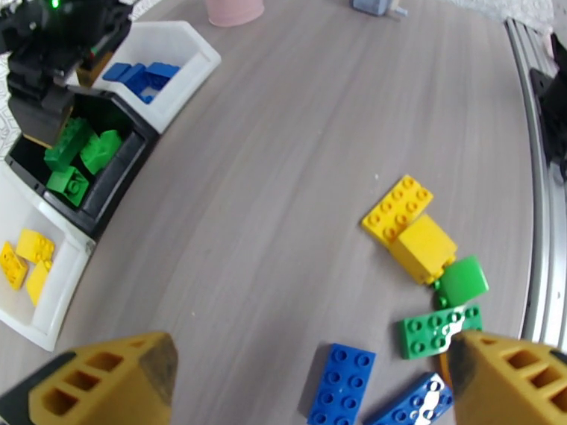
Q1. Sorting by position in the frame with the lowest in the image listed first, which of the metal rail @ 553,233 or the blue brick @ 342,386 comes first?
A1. the blue brick

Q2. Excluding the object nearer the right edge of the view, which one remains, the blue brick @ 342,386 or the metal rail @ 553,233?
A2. the blue brick

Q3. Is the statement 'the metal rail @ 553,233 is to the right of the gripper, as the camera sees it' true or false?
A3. true

